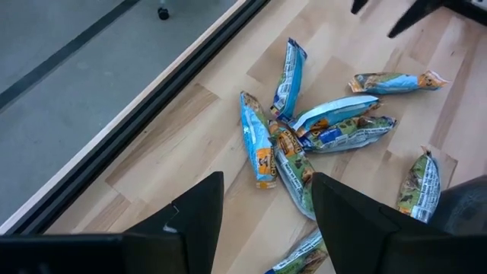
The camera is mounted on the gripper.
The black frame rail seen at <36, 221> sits 28.3 centimeters from the gripper's fingertips.
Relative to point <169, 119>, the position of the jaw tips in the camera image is lower.
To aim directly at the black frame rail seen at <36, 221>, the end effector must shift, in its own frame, down.
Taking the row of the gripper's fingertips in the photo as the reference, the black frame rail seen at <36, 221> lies below it.
